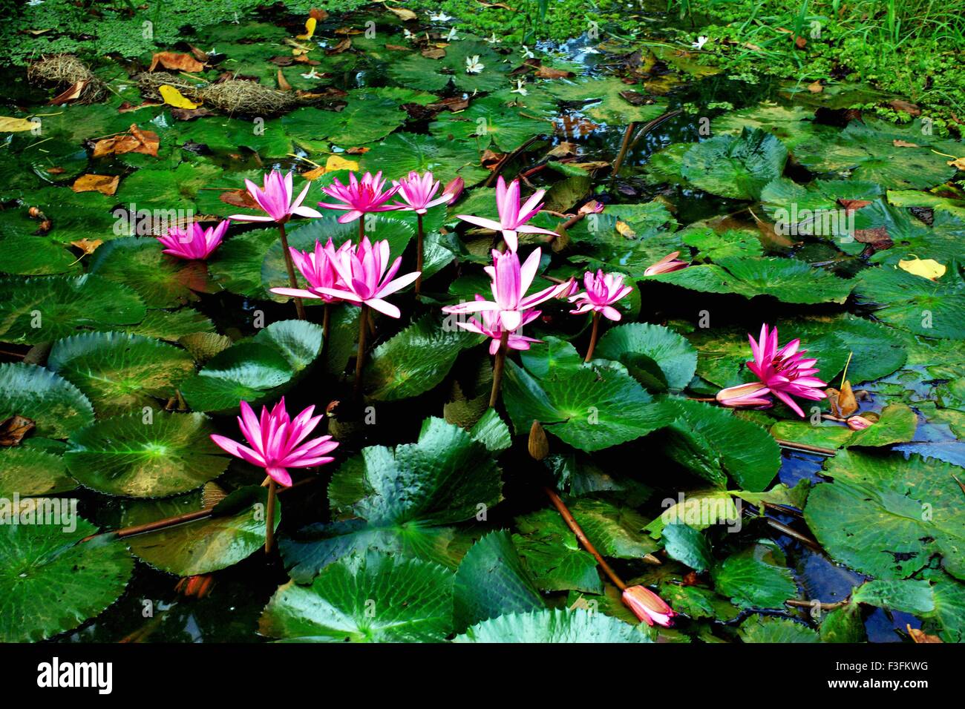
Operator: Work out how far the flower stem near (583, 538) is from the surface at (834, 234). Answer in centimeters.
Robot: 92.0 centimetres
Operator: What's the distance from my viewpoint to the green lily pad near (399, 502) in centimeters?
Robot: 107.9 centimetres
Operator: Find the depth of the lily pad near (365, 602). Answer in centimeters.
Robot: 97.0 centimetres
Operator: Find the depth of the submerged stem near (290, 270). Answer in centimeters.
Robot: 126.8 centimetres
